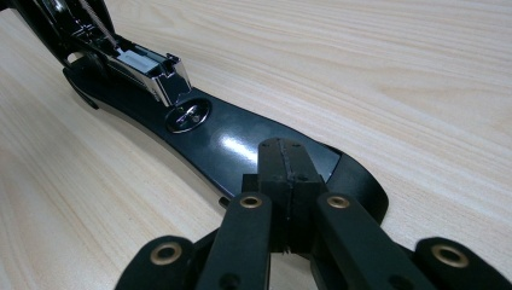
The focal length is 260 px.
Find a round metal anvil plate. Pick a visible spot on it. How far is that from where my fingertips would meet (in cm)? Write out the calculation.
Where the fingertips would meet: at (276, 160), depth ~ 11.2 cm
Round metal anvil plate: at (187, 114), depth ~ 14.6 cm
Ahead = object depth - fingertip depth = 14.6 - 11.2 = 3.4 cm
Right of the fingertips ~ -4.6 cm
Down from the fingertips ~ -2.4 cm
Distance = sqrt(ahead**2 + right**2 + down**2) = sqrt(3.4**2 + (-4.6)**2 + (-2.4)**2) = 6.2 cm
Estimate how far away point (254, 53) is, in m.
0.204
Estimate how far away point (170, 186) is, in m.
0.139
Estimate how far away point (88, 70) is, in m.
0.190
